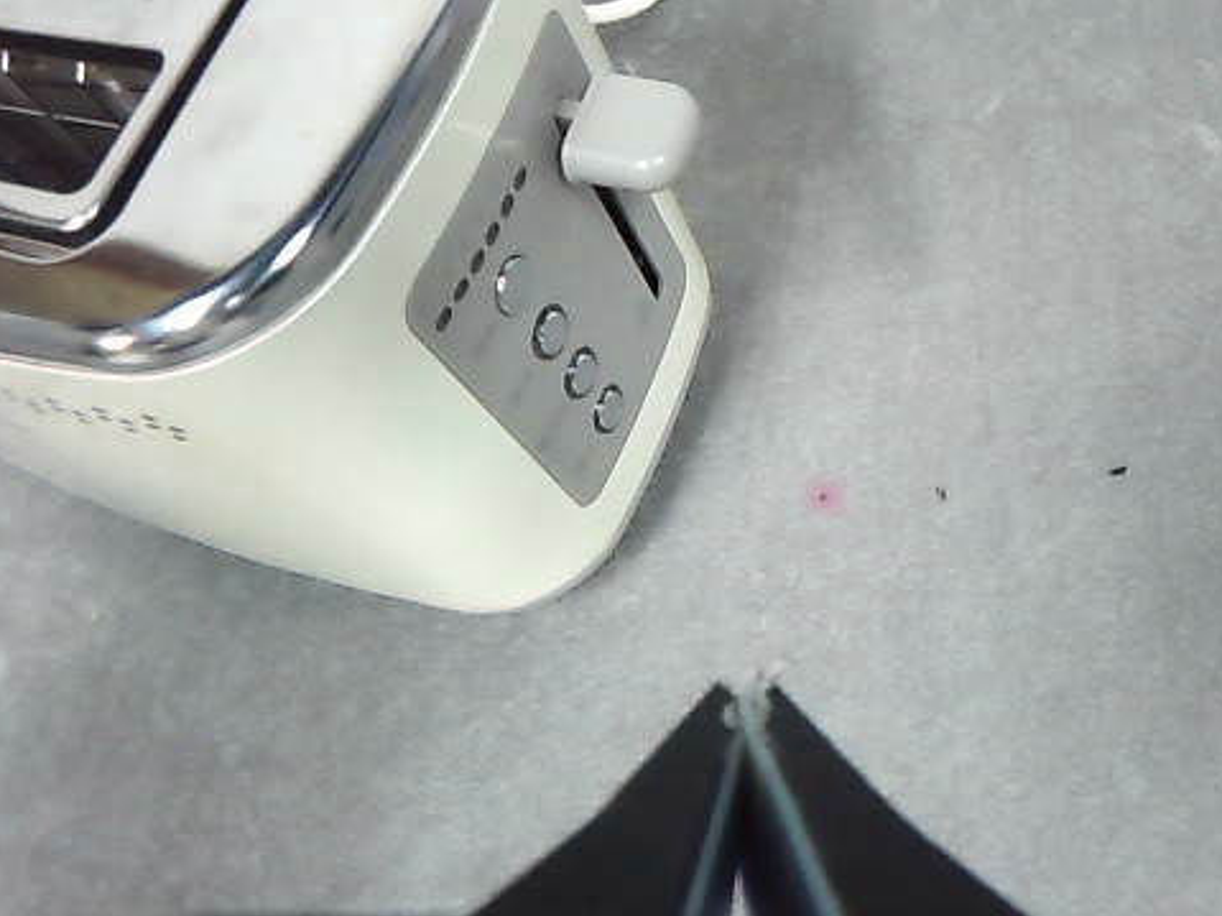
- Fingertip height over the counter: 20.2 cm
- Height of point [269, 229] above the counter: 18.0 cm
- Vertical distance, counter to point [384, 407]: 13.6 cm
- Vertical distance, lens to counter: 33.1 cm
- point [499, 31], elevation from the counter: 16.4 cm
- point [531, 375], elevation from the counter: 10.3 cm
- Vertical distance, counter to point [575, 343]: 9.2 cm
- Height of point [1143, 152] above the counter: 0.0 cm
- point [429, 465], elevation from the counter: 11.1 cm
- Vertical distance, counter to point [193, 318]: 17.7 cm
